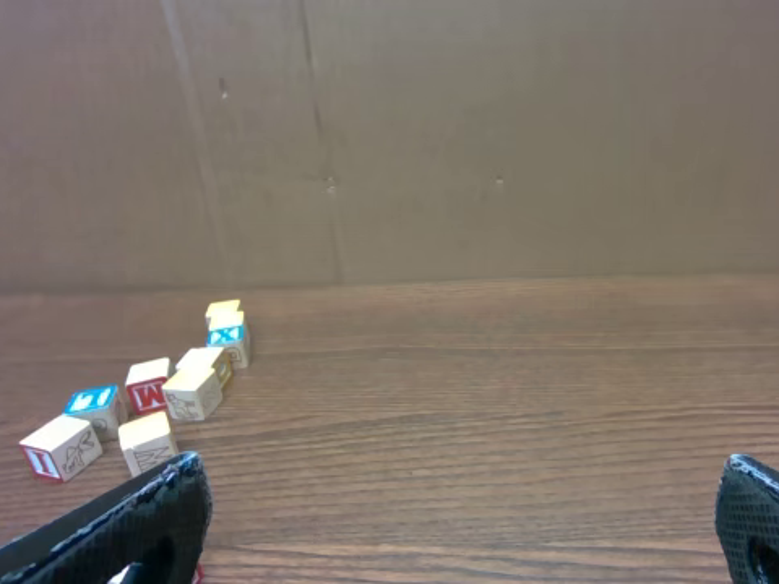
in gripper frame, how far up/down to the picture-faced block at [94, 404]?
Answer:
Go 16.8 cm down.
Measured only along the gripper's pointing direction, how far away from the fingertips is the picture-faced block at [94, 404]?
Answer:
Around 24.4 cm forward.
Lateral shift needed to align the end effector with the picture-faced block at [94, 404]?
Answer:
It comes to 27.4 cm to the left.
